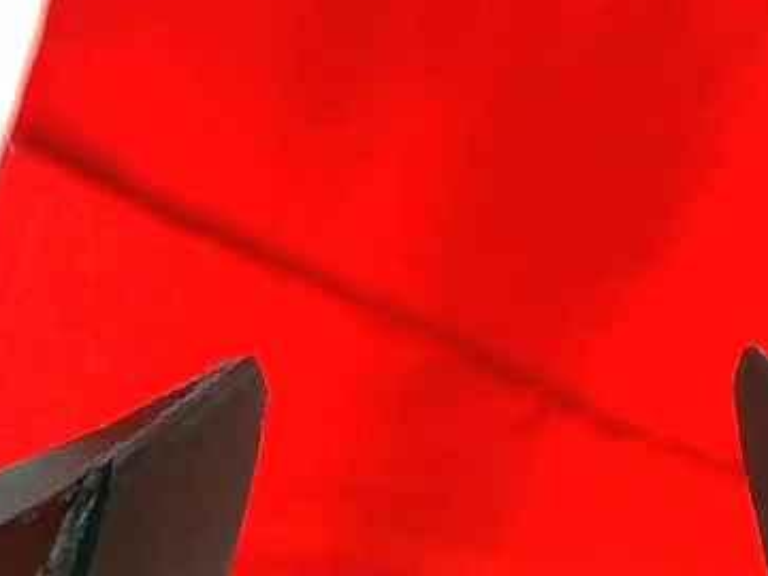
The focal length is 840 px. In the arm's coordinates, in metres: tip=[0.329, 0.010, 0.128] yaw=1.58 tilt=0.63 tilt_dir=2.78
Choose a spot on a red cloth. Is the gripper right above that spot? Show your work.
Red cloth: pixel (476, 90)
Where the gripper would land: (405, 226)
Error right in the picture ≈ 0.022 m
Error up in the picture ≈ 0.041 m
Picture right, in the arm's axes = (cos(yaw), sin(yaw)) = (cos(1.58), sin(1.58)) = (-0.009, 1.000)
Picture up, in the arm's axes = (-sin(yaw), cos(yaw)) = (-1.000, -0.009)
Move = error right * picture right + error up * picture up = 0.022 * (-0.009, 1.000) + 0.041 * (-1.000, -0.009) = (-0.041, 0.022) m
Target = tip + move = (0.329, 0.010) + (-0.041, 0.022) = (0.288, 0.032) m
Length of the move = sqrt((-0.041)^2 + 0.022^2) = 0.047 m
Lined up (within 0.02 m)? 0.047 >= 0.02, so no
